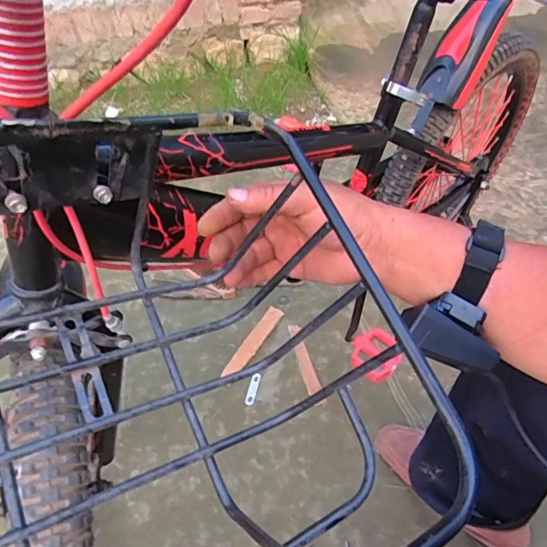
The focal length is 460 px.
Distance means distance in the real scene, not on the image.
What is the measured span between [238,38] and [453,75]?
140.1 centimetres

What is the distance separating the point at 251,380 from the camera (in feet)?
2.917

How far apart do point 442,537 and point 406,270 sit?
0.202 meters

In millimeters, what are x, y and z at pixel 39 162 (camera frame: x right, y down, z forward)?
(-115, -55, 232)

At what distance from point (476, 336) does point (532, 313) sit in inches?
1.64

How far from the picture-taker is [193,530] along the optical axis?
722 millimetres

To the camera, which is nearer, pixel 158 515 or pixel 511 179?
pixel 158 515

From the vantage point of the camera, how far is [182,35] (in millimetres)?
1802

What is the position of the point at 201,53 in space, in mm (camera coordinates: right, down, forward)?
(-282, -875, 1836)

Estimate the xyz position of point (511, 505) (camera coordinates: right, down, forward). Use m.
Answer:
(0.291, 0.284, 0.541)

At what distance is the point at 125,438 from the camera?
0.828 meters

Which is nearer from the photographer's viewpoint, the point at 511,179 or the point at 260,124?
the point at 260,124

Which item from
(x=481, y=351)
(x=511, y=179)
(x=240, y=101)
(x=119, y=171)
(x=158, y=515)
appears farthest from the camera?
(x=240, y=101)

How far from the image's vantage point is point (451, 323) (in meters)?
0.315

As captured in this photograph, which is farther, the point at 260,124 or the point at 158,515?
the point at 158,515

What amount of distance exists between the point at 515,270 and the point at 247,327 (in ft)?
2.375

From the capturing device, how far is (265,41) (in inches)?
71.67

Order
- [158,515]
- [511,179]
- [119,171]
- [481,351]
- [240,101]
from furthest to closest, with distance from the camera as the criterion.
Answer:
[240,101], [511,179], [158,515], [481,351], [119,171]

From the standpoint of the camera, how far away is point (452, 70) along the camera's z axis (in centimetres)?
65.1

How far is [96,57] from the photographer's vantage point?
5.603ft

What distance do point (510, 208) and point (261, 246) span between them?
1.054 metres

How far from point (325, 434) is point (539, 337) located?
0.551 m

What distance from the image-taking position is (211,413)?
2.805 ft
